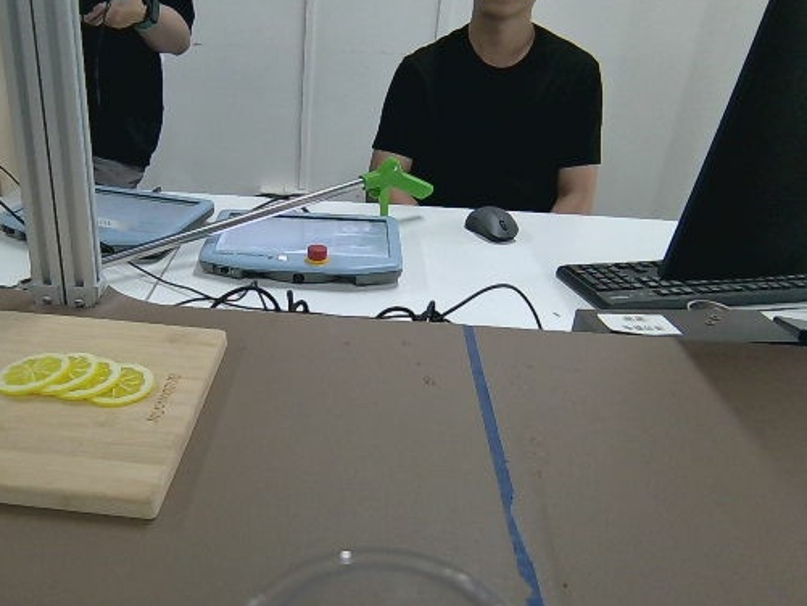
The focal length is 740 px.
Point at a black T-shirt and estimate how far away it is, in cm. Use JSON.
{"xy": [488, 134], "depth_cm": 160.8}
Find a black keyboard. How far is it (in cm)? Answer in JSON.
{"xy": [620, 284], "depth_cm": 106.9}
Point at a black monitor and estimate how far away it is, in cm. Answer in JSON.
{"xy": [749, 219], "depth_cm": 76.3}
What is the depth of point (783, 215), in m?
0.771
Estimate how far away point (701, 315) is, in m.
0.890
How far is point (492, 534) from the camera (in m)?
0.491
